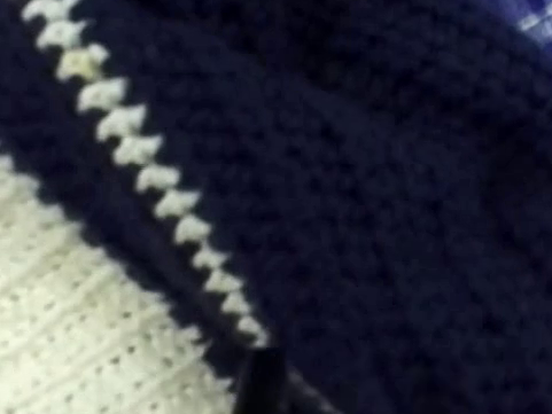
Operator: Does point <109, 72> sit beyond the 7 centimetres mark from the camera? Answer in JSON.
Robot: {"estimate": true}
Operator: Does point <114, 360> sit beyond the 40 centimetres mark from the camera? Answer in JSON.
Robot: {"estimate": false}
Operator: Does point <95, 352> sit beyond the 7 centimetres mark from the camera? Answer in JSON.
Robot: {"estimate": true}
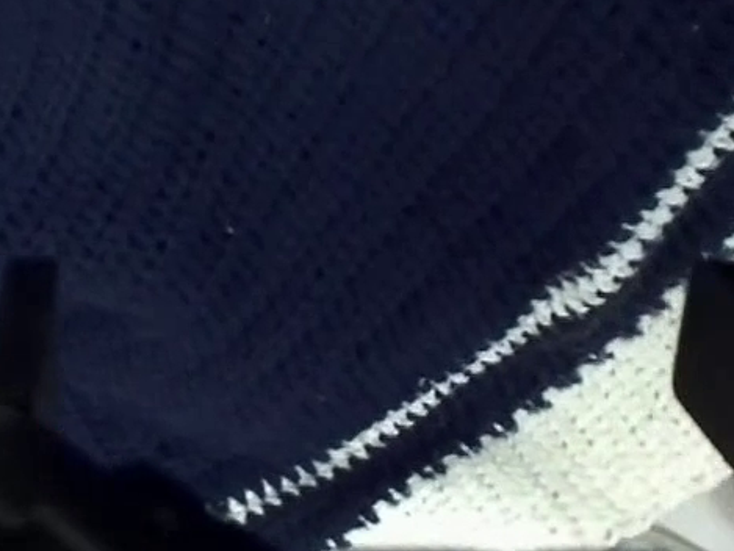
Operator: Does point <266, 468> sit beyond the 30 centimetres mark from the camera? Answer in JSON.
Robot: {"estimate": true}
Operator: Does point <540, 171> sit beyond the 90 centimetres mark from the camera? Answer in JSON.
Robot: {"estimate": false}
Operator: Does point <68, 213> sit beyond the 30 centimetres mark from the camera? Answer in JSON.
Robot: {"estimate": true}
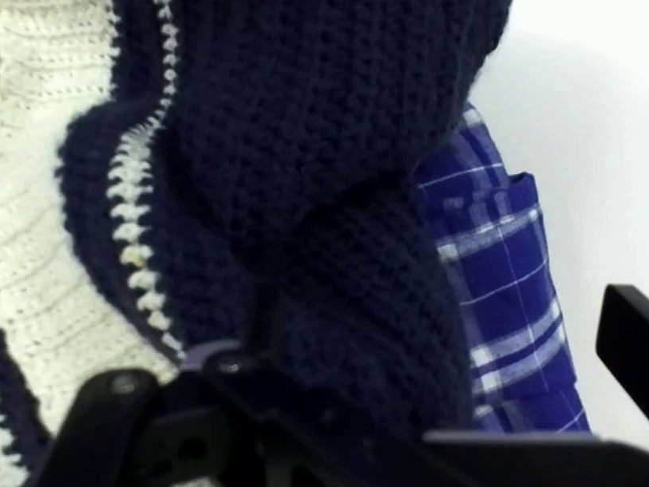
Operator: Does point <195, 372> sit beyond the 20 centimetres mark from the camera? Answer in JSON.
Robot: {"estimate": false}
Operator: Does point <571, 394> sit beyond the 50 centimetres mark from the camera? Answer in JSON.
Robot: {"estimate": false}
Operator: Does point <355, 425> sit beyond the 4 centimetres mark from the camera? Answer in JSON.
Robot: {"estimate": true}
